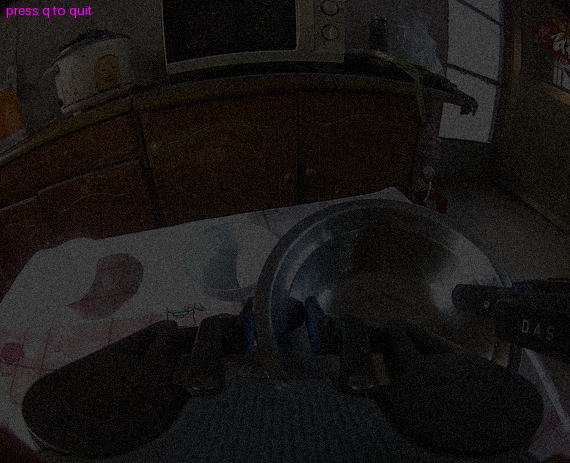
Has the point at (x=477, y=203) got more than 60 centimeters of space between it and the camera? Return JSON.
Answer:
{"estimate": true}
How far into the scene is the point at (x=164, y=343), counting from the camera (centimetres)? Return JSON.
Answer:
{"estimate_cm": 7.4}
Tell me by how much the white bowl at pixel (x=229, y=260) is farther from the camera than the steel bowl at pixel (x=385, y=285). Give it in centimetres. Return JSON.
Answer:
{"estimate_cm": 20.6}
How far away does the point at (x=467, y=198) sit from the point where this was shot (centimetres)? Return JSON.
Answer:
{"estimate_cm": 144.7}
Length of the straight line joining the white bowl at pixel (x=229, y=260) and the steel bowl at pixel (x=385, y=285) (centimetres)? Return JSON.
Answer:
{"estimate_cm": 25.6}
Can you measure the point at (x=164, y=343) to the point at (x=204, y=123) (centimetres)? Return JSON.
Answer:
{"estimate_cm": 58.1}
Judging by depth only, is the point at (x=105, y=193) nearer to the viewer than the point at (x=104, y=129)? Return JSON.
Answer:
{"estimate": false}
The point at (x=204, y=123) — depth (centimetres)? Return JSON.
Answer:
{"estimate_cm": 54.6}
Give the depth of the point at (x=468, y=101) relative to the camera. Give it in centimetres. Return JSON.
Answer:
{"estimate_cm": 57.6}
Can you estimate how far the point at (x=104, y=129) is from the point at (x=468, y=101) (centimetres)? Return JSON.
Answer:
{"estimate_cm": 101.0}
